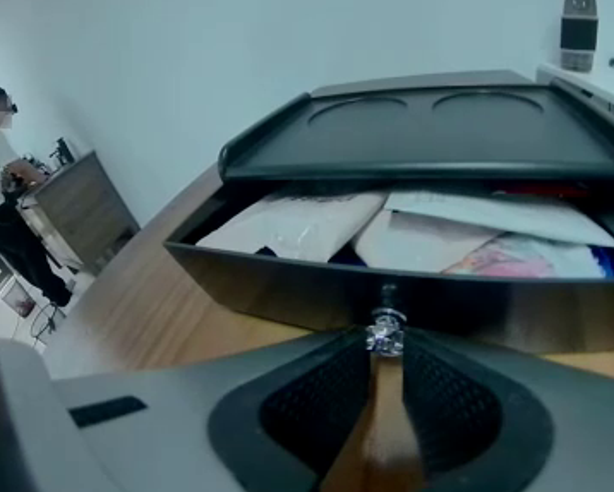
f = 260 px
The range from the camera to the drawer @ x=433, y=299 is 10 cm.
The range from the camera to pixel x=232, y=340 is 16 cm.
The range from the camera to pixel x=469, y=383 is 6 cm.
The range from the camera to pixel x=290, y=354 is 9 cm.
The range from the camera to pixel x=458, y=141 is 11 cm.
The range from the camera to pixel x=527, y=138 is 10 cm.
